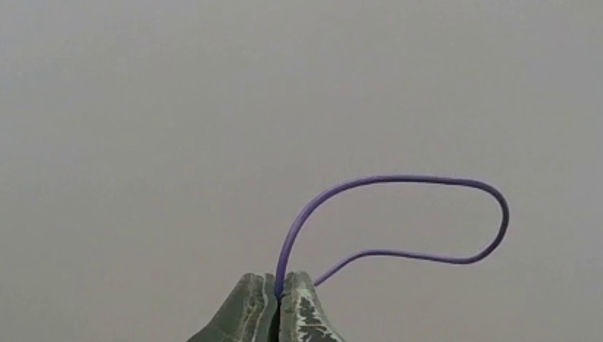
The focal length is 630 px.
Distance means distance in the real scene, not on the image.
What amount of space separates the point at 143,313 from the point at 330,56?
1.008 ft

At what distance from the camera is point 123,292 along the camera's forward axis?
0.605 metres

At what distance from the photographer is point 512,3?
62.7cm

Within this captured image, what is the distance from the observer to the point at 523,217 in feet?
2.255

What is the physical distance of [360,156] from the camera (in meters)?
0.622

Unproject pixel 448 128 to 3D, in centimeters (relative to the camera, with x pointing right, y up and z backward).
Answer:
(14.9, 4.3, -63.9)

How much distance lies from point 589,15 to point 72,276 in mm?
577

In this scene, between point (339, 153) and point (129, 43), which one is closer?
point (129, 43)

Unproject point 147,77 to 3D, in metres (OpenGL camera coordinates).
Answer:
(-0.138, 0.084, -0.568)

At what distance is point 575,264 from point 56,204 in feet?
1.857

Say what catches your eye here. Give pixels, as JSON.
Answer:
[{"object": "dark blue cable", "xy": [415, 178]}]

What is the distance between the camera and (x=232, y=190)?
60.2 centimetres

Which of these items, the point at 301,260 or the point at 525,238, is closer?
the point at 301,260

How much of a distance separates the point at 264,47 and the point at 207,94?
6.8 centimetres

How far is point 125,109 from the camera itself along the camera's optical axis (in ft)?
1.864

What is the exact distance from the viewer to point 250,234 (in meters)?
0.616

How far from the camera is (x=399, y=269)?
26.18 inches

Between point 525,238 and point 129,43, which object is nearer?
point 129,43
